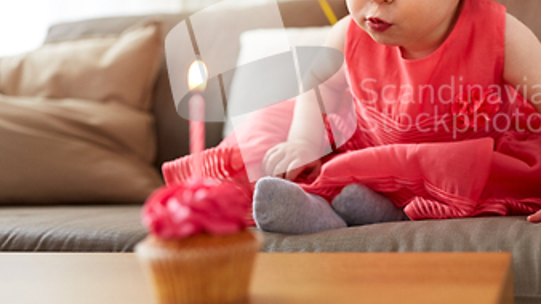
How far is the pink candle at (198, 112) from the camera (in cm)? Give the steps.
Edge pixels: (197, 59), (197, 179)
True size: about 9.5 cm
Apparent size = 179 - 59 = 120 px
Focal length: about 670 px
Depth = focal length * true size / apparent size = 670 * 9.5 / 120 = 53.0 cm
